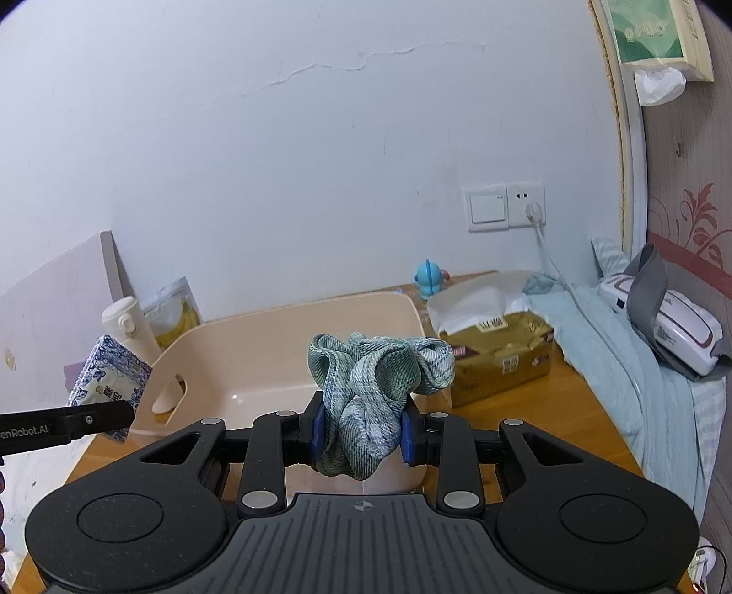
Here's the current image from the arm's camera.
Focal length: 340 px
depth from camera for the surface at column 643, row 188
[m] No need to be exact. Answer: Approximately 0.50m
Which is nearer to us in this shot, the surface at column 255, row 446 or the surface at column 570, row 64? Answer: The surface at column 255, row 446
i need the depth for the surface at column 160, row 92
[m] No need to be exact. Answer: Approximately 0.49m
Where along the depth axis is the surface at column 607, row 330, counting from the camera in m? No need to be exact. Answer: Approximately 0.38m
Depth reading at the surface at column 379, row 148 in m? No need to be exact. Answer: Approximately 0.56m
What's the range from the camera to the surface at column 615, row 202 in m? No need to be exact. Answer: Approximately 0.57m
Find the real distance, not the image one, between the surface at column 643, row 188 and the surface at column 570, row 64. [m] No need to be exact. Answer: Approximately 0.30m
